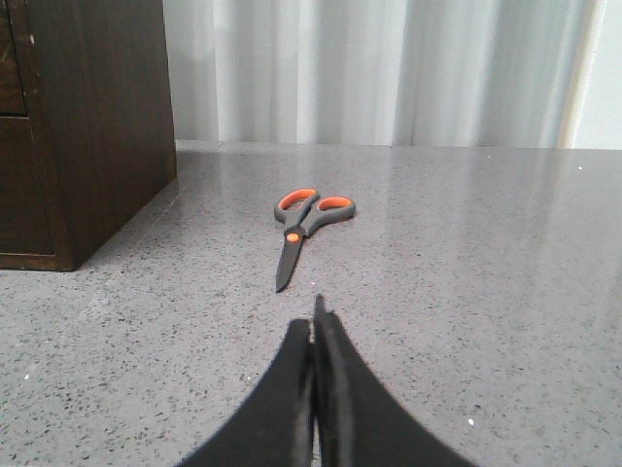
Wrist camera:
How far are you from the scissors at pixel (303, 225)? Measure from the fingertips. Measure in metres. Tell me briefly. Around 0.314 m, I'd say.
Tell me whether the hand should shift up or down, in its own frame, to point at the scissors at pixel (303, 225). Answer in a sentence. The gripper should go down.
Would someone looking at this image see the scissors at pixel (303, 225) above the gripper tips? Yes.
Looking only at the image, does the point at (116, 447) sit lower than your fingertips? Yes.
